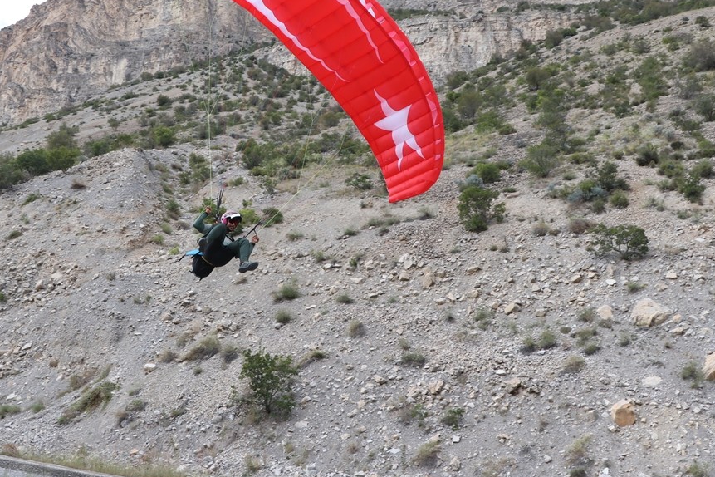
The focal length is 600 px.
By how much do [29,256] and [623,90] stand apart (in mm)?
22164

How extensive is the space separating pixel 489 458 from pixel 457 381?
1.71 metres

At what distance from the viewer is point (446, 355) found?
38.5 feet

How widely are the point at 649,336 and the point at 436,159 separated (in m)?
5.65

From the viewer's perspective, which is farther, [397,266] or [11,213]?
[11,213]

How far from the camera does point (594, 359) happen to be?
1077 cm

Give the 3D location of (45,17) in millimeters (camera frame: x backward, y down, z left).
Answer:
(-53659, -20617, 29215)

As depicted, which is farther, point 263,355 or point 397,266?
point 397,266

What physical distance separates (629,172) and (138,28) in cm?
4522

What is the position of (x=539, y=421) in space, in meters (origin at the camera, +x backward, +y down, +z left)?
(-10.05, 2.94, -2.92)

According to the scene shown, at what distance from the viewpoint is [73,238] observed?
1802 cm

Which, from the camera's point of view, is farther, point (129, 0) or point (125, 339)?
point (129, 0)

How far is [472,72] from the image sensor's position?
118 feet

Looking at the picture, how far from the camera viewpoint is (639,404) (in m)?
9.76

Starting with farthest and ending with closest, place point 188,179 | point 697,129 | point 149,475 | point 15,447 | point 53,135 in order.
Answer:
point 53,135 → point 188,179 → point 697,129 → point 15,447 → point 149,475

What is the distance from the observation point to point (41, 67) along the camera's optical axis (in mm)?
48548

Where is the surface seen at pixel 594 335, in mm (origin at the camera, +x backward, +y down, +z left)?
(-11247, 1734, -4270)

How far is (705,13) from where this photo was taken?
29909 mm

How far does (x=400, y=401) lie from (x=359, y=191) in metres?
9.49

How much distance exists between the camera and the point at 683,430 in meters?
9.19

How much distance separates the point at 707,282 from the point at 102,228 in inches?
630

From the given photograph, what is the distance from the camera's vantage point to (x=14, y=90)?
48.7 m

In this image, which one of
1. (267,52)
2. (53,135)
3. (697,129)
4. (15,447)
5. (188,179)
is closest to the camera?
(15,447)
